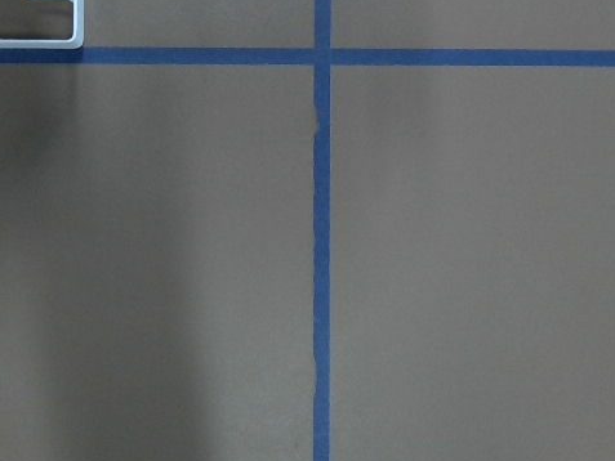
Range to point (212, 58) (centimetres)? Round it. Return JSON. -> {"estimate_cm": 35}
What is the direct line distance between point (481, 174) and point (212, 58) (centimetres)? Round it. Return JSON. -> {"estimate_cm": 18}
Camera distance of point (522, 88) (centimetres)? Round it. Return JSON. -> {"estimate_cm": 36}
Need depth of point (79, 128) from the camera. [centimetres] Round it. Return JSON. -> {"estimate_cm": 34}
